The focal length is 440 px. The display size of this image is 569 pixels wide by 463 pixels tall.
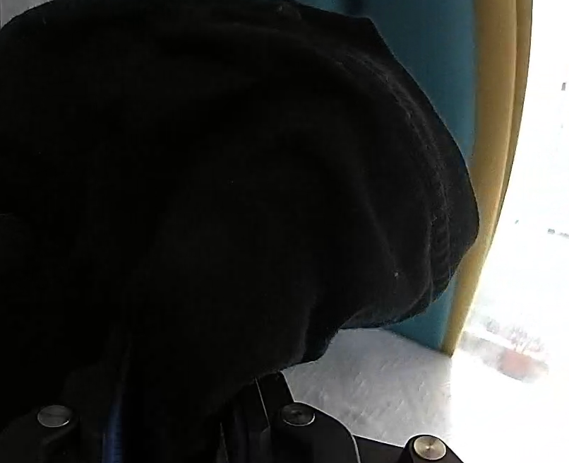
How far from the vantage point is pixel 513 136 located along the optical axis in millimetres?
369

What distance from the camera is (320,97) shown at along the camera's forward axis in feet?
0.367

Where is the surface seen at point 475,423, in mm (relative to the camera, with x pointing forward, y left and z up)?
(368, -195, -180)

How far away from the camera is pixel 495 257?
1.716 feet

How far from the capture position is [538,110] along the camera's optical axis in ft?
1.426

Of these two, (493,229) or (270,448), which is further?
(493,229)

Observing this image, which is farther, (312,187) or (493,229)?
(493,229)

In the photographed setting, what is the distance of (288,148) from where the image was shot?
111mm

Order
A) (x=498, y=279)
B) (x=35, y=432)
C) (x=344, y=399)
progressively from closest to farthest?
(x=35, y=432) → (x=344, y=399) → (x=498, y=279)

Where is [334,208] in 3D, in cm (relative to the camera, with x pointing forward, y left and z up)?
(11.1, -1.3, 0.6)

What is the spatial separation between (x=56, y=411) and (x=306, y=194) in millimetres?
77

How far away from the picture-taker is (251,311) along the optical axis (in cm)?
10.1

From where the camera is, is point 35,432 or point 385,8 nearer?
point 35,432

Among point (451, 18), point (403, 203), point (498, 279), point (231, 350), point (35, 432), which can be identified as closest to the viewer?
point (35, 432)

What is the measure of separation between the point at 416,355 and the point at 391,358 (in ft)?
0.101

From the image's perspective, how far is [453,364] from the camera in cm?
45.5

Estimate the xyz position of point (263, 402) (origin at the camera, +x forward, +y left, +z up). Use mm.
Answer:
(94, 3, -38)

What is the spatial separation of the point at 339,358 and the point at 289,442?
0.388 m

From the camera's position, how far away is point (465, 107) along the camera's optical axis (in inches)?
13.95

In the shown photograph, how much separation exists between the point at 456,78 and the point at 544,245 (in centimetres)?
27.9

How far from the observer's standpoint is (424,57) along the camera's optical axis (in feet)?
1.140

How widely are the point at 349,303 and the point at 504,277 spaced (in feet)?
1.625
